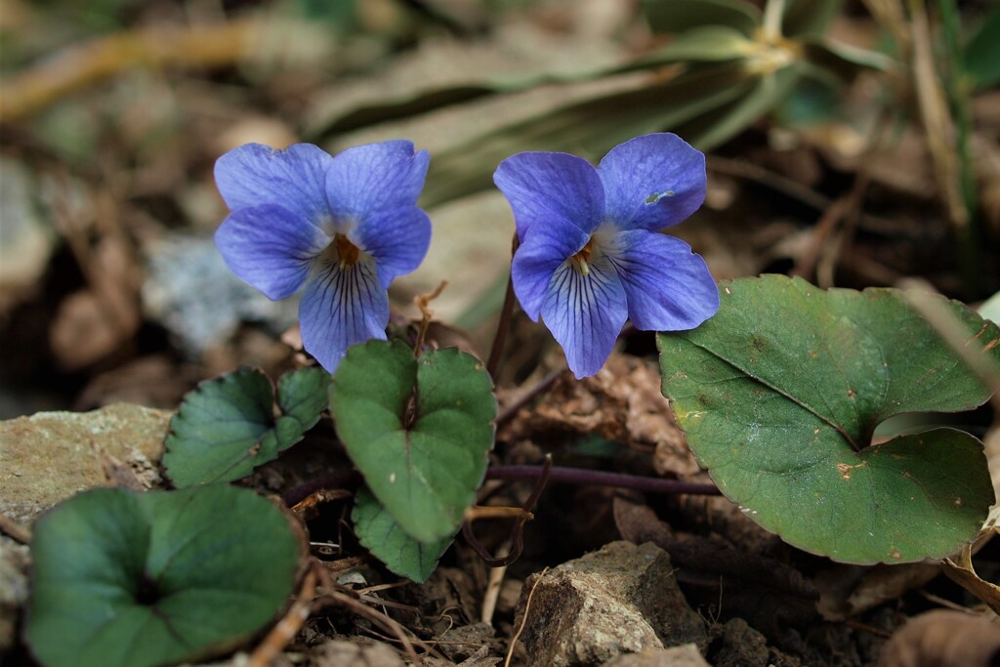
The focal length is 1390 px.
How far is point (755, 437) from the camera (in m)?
0.123
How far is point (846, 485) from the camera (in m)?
0.121
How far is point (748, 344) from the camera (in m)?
0.127
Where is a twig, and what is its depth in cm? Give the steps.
Position in the image: (604, 479)
Opposite edges: (488, 469), (720, 493)
Size in pixels = √((720 - 488)² + (493 - 469)²) = 233 px
Physical size ≈ 2.2 cm
Depth = focal length × physical size / size in pixels = 1390 × 2.2 / 233 = 13.1 cm
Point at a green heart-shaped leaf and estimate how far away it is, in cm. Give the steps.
Position in the image: (416, 431)
Opposite edges: (382, 341), (452, 533)
Size in pixels = √((452 - 382)² + (533 - 341)²) = 204 px
Physical size ≈ 1.7 cm
Depth = focal length × physical size / size in pixels = 1390 × 1.7 / 204 = 11.6 cm
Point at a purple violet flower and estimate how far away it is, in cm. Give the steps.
Position in the image: (607, 243)
Opposite edges: (599, 369), (607, 155)
Size in pixels = √((607 - 599)² + (369 - 155)²) = 214 px
Physical size ≈ 1.9 cm
Depth = focal length × physical size / size in pixels = 1390 × 1.9 / 214 = 12.3 cm
